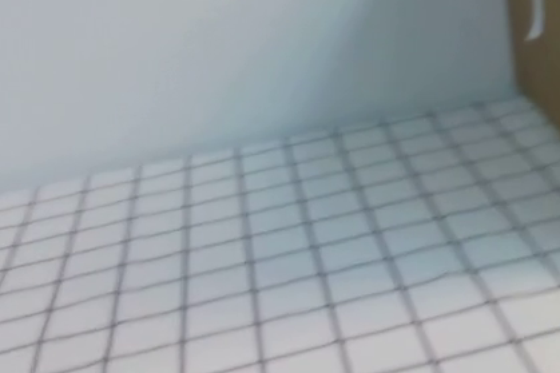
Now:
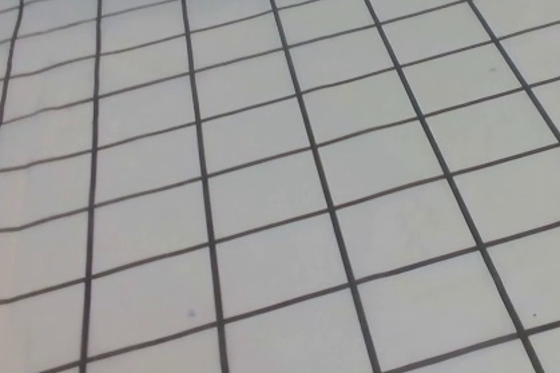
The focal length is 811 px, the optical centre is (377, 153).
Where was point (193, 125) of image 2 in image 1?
out of view
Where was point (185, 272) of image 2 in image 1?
out of view
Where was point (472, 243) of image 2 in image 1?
out of view
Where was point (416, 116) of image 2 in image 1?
out of view
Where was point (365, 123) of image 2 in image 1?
out of view
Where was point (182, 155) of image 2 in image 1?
out of view
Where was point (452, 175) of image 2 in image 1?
out of view
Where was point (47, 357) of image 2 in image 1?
out of view
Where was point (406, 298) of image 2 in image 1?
out of view
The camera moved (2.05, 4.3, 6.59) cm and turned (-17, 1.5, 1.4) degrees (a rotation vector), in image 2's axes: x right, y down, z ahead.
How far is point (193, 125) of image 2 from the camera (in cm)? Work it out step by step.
Match in image 1: out of view, so can't triangulate
Depth by eye ≈ 37.4 cm
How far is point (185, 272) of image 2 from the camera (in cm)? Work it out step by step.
Match in image 1: out of view, so can't triangulate
Depth by eye ≈ 30.9 cm
